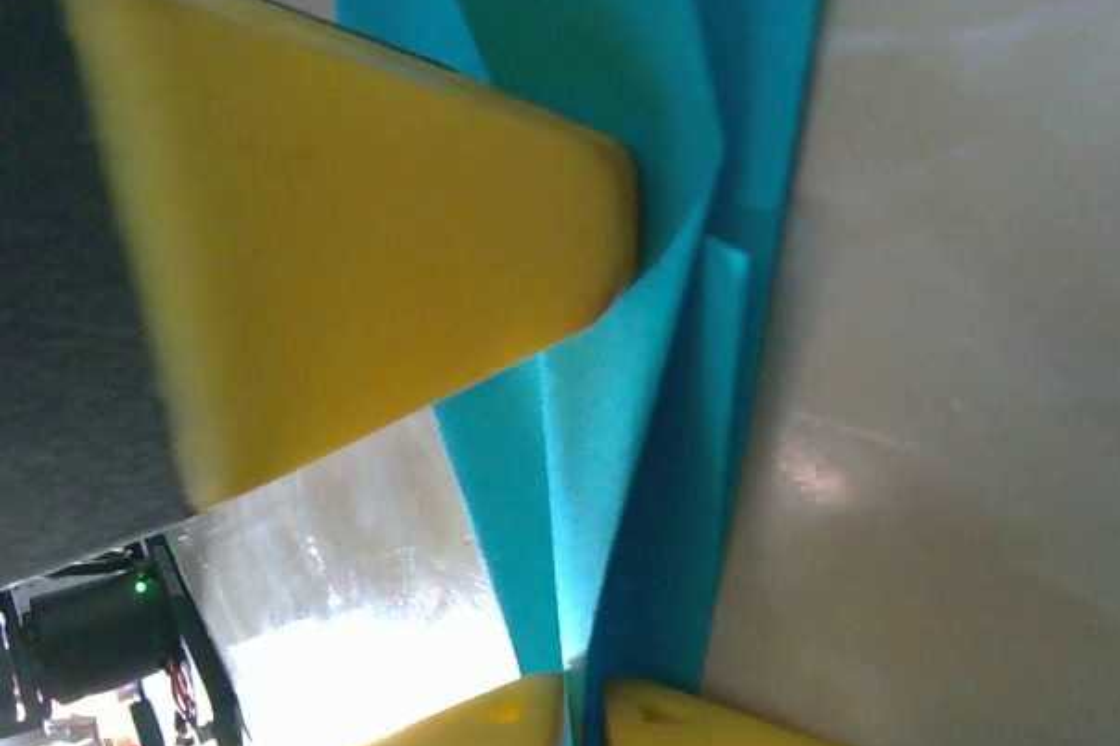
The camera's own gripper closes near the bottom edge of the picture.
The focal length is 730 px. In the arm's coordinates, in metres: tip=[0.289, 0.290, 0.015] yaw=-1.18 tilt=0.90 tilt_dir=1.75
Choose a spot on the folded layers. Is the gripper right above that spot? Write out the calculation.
Folded layers: at (640, 446)
Going straight down, the gripper lands at: (598, 710)
Gap right in the picture ≈ 0.009 m
Gap up in the picture ≈ 0.037 m
Picture right, in the arm's axes = (cos(yaw), sin(yaw)) = (cos(-1.18), sin(-1.18)) = (0.381, -0.925)
Picture up, in the arm's axes = (-sin(yaw), cos(yaw)) = (0.925, 0.381)
Move = gap right · picture right + gap up · picture up = 0.009 · (0.381, -0.925) + 0.037 · (0.925, 0.381) = (0.038, 0.006) m
Target = tip + move = (0.289, 0.290) + (0.038, 0.006) = (0.327, 0.296) m
Length of the move = √(0.038² + 0.006²) = 0.038 m
Lined up (within 0.02 m)? 0.038 ≥ 0.02, so no
